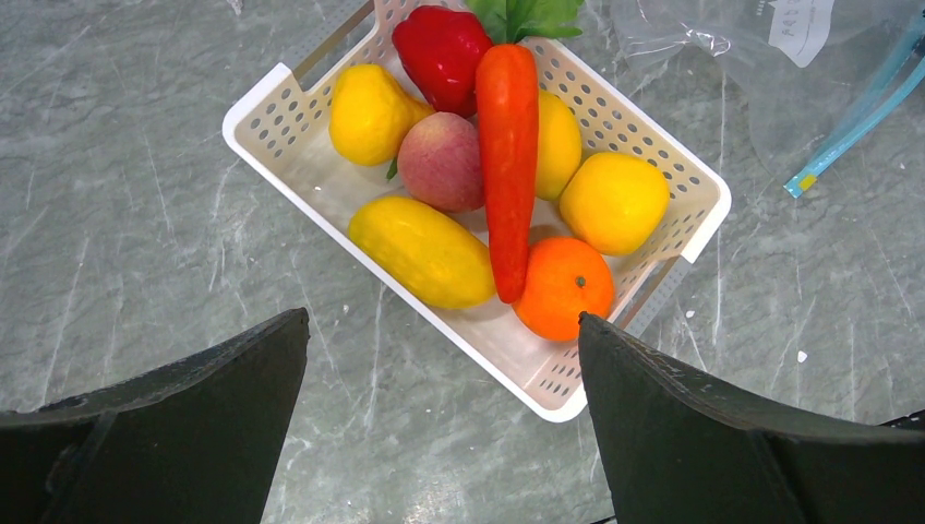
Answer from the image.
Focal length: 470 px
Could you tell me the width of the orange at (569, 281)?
about 6.0 cm
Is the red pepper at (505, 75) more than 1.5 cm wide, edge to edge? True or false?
true
